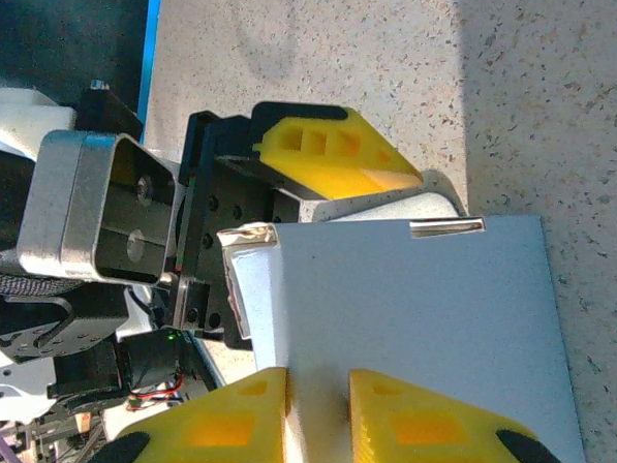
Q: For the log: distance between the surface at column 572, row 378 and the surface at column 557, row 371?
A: 1.3 cm
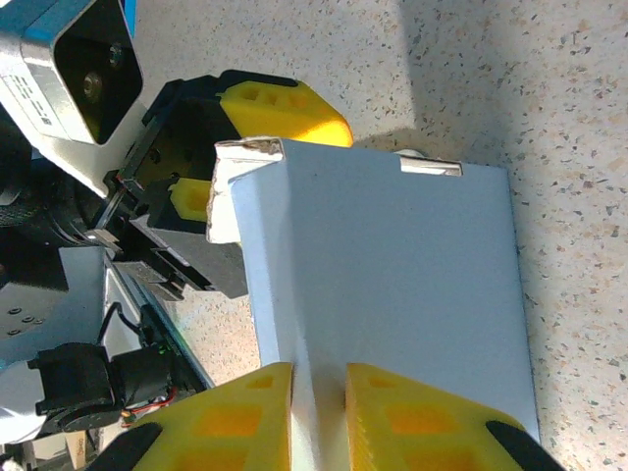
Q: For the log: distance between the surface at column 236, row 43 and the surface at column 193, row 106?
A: 18.0 cm
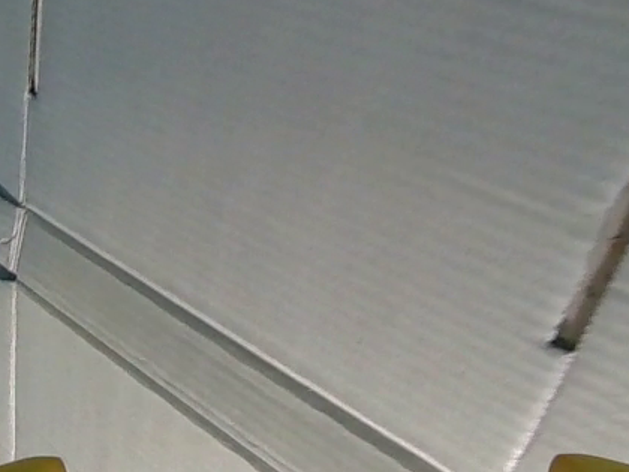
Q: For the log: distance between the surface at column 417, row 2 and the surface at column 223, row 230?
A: 8.3 cm
